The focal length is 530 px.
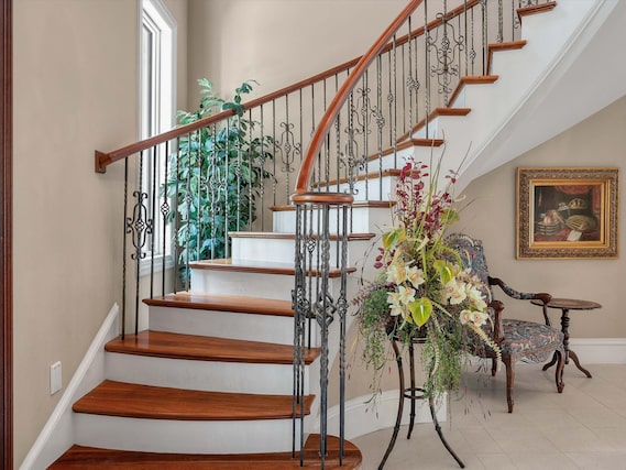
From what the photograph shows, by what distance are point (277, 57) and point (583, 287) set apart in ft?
11.6

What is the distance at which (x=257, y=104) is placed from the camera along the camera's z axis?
3.78 m

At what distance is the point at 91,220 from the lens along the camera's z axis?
2.71 meters

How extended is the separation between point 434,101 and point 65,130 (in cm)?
343

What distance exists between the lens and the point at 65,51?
2456 millimetres

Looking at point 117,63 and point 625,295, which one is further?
point 625,295

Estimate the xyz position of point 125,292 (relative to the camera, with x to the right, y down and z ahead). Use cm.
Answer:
(-110, 34, 316)

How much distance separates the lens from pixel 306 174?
2180 mm

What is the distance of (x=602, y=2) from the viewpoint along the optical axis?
105 inches

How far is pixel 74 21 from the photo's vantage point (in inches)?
100

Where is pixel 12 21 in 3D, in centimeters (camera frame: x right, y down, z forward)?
(-113, -81, 203)

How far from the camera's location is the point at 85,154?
2647 mm

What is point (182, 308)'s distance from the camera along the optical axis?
2968mm

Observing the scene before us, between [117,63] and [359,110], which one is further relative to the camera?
[359,110]

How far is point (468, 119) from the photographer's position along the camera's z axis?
326cm

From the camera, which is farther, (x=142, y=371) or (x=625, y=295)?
(x=625, y=295)

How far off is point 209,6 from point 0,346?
12.9 feet

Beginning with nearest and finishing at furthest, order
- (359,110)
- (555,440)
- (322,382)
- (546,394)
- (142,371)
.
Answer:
(322,382)
(142,371)
(555,440)
(546,394)
(359,110)

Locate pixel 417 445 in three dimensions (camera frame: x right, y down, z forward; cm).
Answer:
(63, 126, 319)

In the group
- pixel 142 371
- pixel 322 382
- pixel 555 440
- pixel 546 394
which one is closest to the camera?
pixel 322 382

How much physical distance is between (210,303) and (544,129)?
9.29 ft

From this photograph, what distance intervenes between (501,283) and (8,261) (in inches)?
149

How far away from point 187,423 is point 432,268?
128cm
